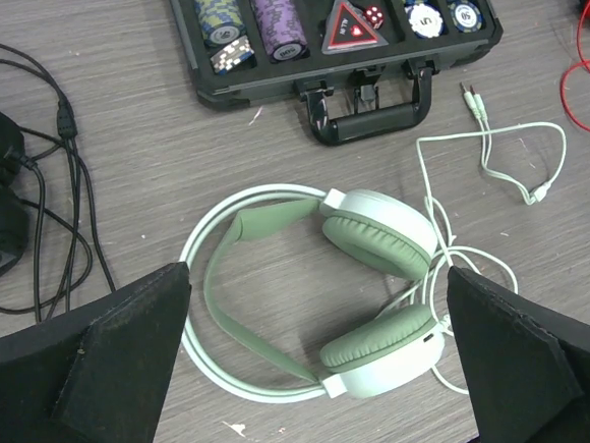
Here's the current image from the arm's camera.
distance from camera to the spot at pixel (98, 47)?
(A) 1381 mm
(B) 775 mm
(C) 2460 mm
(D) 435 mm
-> D
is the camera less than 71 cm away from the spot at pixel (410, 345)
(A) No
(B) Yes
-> B
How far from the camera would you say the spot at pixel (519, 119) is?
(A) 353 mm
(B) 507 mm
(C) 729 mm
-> B
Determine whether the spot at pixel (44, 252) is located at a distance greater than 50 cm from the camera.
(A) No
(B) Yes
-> A
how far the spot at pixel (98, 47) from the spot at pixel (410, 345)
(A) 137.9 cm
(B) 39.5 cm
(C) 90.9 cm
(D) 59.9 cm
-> B
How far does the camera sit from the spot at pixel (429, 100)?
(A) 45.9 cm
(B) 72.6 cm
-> A
